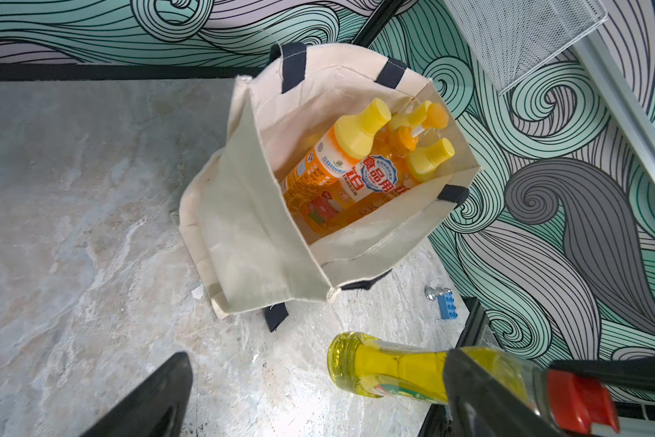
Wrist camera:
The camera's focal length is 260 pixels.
Relative to the jaws, the side-to-side position of the yellow bottle at pixel (343, 146) is 3.2 cm to the right.
Compared with the jaws, the bag at pixel (257, 263) is off to the left.
Moving straight along its axis, the tool tip reaches the level of the yellow bottle at pixel (343, 146) after 24.5 cm.
In the gripper frame, the vertical correction needed to align with the yellow bottle at pixel (343, 146) is 1.7 cm up.
Ignoring sideways offset, the bag at pixel (257, 263) is ahead of the fingertips along the tool axis by 12.7 cm.
